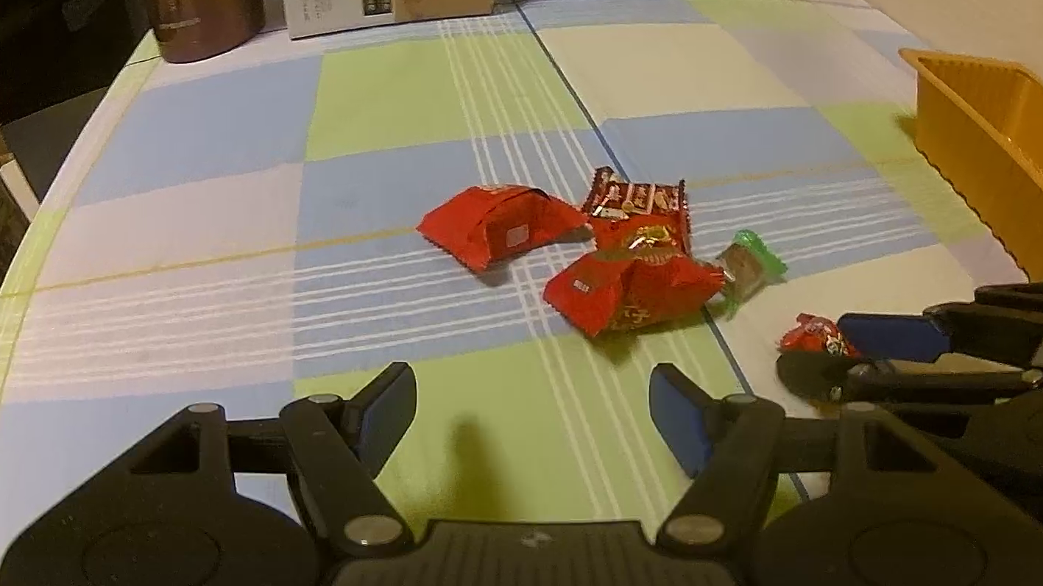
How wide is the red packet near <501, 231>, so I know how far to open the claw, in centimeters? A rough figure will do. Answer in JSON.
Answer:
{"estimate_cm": 3}
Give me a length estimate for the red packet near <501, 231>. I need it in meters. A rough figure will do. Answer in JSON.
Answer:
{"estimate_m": 0.07}
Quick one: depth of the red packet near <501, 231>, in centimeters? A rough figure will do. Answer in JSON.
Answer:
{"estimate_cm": 24}
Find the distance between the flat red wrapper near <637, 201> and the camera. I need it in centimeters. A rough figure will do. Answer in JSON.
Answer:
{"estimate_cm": 27}
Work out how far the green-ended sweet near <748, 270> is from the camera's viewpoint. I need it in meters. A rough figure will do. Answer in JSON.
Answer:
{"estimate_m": 0.24}
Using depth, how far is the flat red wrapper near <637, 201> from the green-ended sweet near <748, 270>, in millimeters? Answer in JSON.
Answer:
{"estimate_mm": 66}
